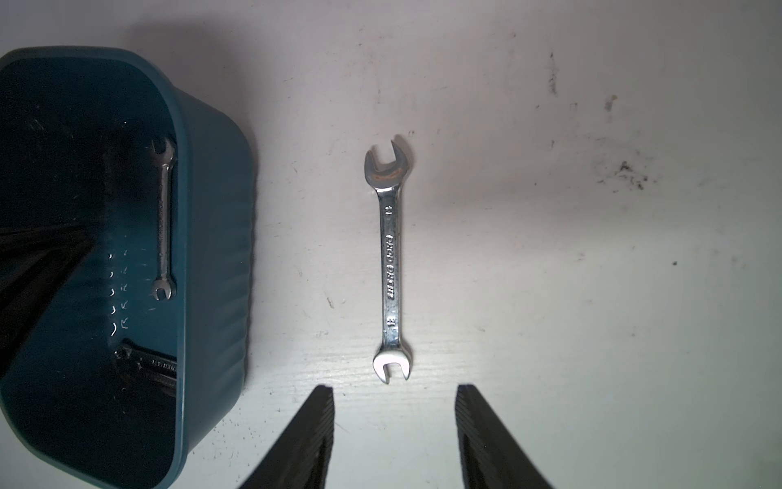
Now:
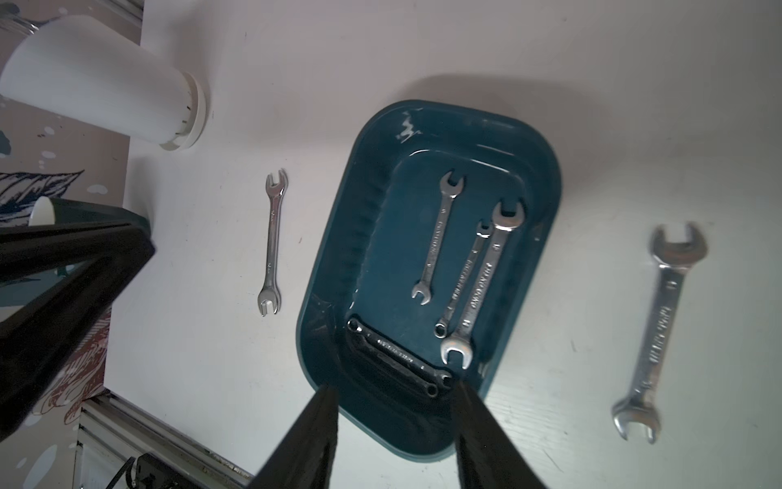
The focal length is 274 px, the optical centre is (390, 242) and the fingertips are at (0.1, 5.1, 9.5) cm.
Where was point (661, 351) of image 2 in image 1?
[395, 283]
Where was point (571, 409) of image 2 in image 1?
[343, 369]
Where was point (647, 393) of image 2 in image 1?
[393, 330]
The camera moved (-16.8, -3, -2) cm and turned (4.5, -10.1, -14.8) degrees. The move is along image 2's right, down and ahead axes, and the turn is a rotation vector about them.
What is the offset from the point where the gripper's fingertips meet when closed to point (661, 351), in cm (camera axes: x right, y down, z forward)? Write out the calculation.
Match in image 1: (395, 283)
Lens distortion: small
Without the rotation = (395, 283) rotated by (-4.5, 10.1, 14.8) degrees = (430, 312)
Parallax in x = 430 - 661 = -231 px
Pixels from centre = 430 - 390 = 40 px
Depth = (focal length * move right - pixels from centre * move ahead) / parallax = (274 * (-16.8) - 40 * (-2)) / (-231) = (-4603.2 - (-80)) / (-231) = -4523.2 / (-231) = 19.6 cm
Right of the camera ~ 19.5 cm
Down from the camera ~ 7.3 cm
Offset = (right, down, depth) - fingertips = (19.5, 7.3, 19.6) - (0.1, 5.1, 9.5) = (19.4, 2.2, 10.1) cm
Would closing now pinch that exact spot? no
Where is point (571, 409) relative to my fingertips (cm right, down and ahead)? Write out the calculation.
Match in image 1: (343, 369)
Lens distortion: small
Without the rotation = (343, 369) rotated by (-4.5, 10.1, 14.8) degrees = (356, 382)
Parallax in x = 356 - 571 = -215 px
Pixels from centre = 356 - 390 = -34 px
Depth = (focal length * move right - pixels from centre * move ahead) / parallax = (274 * (-16.8) - (-34) * (-2)) / (-215) = (-4603.2 - 68) / (-215) = -4671.2 / (-215) = 21.7 cm
Right of the camera ~ 14.3 cm
Down from the camera ~ 12.3 cm
Offset = (right, down, depth) - fingertips = (14.3, 12.3, 21.7) - (0.1, 5.1, 9.5) = (14.2, 7.2, 12.2) cm
Would closing now pinch that exact spot? no
